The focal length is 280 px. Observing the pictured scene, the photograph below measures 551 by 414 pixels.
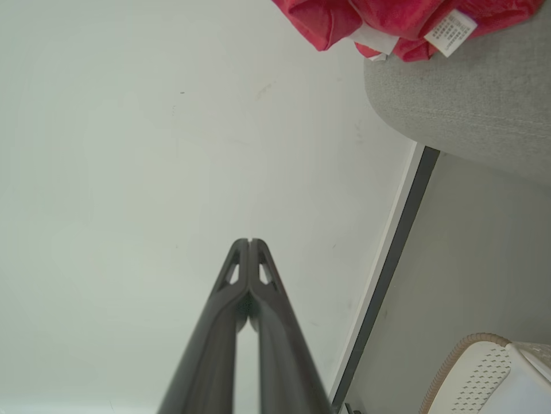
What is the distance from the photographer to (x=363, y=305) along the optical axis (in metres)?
0.82

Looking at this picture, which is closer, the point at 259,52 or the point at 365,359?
the point at 259,52

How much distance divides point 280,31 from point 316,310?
69.7cm

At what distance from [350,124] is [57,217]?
28.11 inches

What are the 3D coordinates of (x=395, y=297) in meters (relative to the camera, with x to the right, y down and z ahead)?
(0.347, 0.263, 0.813)

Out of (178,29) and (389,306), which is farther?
(389,306)

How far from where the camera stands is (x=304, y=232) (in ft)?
2.35

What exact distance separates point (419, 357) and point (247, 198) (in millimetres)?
586

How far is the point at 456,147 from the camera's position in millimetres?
277

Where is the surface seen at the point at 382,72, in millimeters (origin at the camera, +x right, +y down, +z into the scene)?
(117, -148, 326)

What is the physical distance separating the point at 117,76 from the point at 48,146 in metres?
0.22

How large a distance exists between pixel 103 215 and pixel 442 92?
2.253 ft

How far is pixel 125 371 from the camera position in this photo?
0.82 m

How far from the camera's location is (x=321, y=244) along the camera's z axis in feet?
2.41

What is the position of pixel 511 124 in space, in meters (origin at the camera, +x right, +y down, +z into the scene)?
(0.152, -0.053, 0.190)

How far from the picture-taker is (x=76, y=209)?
0.62 metres

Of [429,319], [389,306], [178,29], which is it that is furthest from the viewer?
[389,306]

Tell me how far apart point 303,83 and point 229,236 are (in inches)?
15.05

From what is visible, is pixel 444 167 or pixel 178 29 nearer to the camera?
pixel 178 29

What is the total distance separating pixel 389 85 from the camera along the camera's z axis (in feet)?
1.04

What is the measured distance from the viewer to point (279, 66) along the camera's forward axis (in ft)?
1.90

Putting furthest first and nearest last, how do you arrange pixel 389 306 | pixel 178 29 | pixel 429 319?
pixel 389 306 > pixel 429 319 > pixel 178 29

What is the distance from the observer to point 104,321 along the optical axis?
74.3 centimetres
